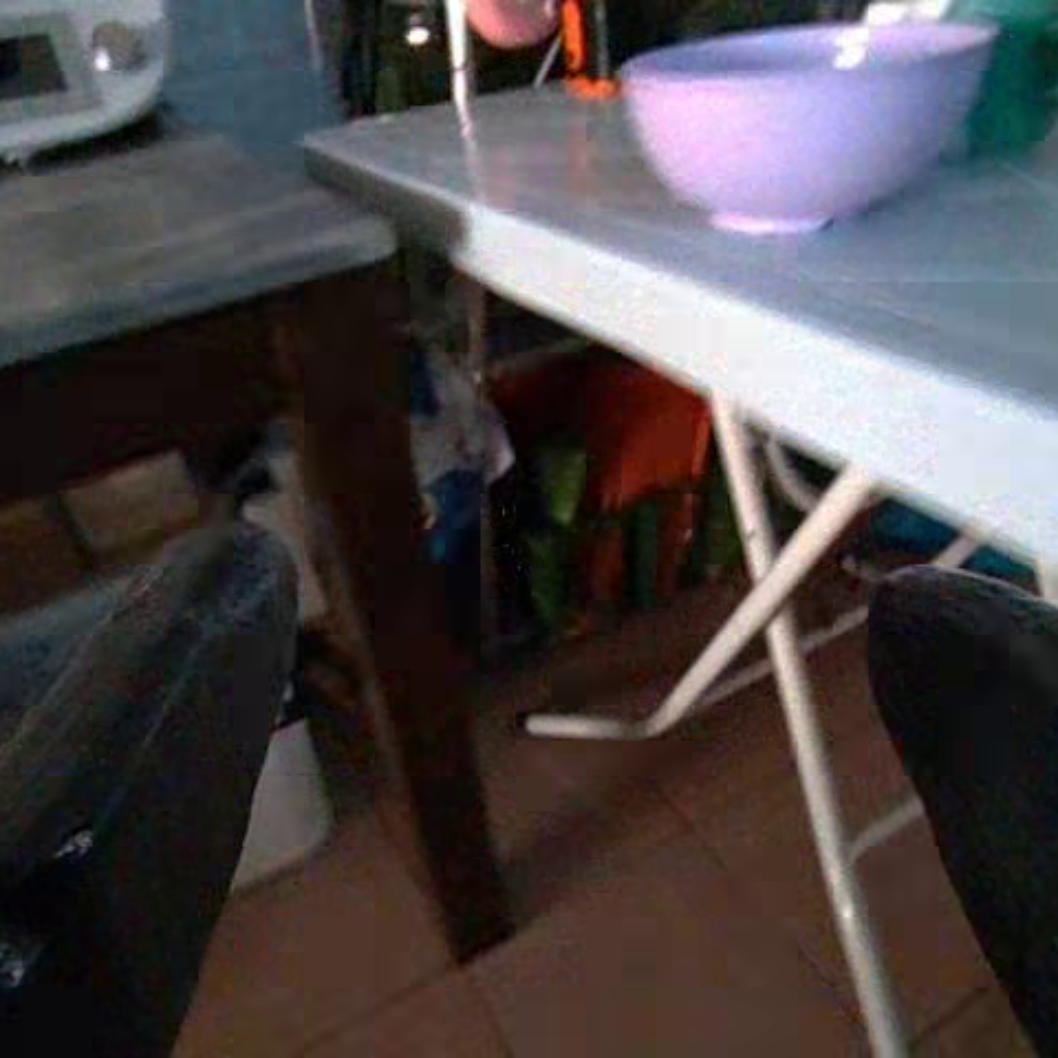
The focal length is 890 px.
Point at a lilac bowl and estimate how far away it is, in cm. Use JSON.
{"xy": [783, 131], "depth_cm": 31.8}
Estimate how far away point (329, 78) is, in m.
1.01
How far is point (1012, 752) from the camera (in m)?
0.07
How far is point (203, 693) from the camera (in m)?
0.07
